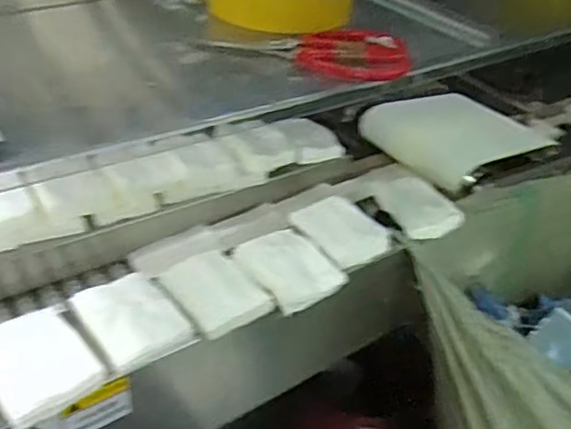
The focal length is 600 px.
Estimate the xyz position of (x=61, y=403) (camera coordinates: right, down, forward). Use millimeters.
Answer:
(-179, 150, 480)

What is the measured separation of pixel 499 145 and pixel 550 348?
1.060 ft

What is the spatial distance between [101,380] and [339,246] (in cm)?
28.9

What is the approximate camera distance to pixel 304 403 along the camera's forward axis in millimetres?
1291

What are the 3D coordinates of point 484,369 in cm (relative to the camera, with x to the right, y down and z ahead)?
(24.2, 18.9, 73.3)

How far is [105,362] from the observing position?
502 mm

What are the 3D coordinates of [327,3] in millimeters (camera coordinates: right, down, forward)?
(42, -209, 598)

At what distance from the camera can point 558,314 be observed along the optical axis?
941 millimetres

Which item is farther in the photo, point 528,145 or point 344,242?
point 528,145

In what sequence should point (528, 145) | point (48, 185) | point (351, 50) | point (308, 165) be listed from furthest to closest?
point (528, 145), point (308, 165), point (48, 185), point (351, 50)

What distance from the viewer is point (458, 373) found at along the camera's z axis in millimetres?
742

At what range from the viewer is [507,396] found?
29.05 inches

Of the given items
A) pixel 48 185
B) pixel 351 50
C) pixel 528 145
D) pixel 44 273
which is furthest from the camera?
pixel 528 145

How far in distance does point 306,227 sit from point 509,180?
309 mm

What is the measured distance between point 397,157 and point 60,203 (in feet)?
1.572

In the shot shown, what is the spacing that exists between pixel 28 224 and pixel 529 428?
0.639 metres

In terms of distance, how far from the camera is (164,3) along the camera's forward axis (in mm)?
653

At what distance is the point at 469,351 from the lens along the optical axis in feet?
2.391

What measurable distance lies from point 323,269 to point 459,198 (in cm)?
29.3

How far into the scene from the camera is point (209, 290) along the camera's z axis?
57.4 cm

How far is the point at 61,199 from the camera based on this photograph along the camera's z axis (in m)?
0.654

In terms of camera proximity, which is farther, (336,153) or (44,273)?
(336,153)
